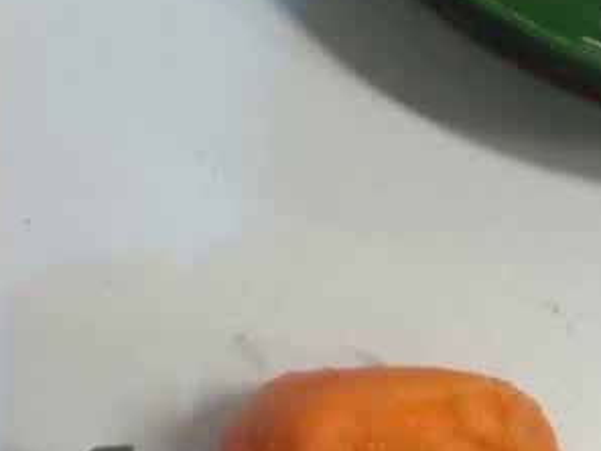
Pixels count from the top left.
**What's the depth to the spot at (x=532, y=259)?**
About 24.3 centimetres.

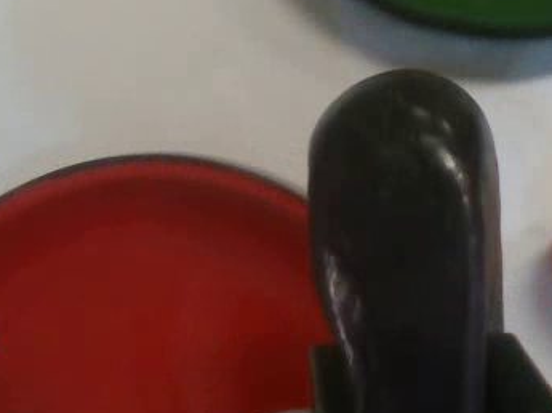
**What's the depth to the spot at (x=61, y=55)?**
About 42.0 centimetres.

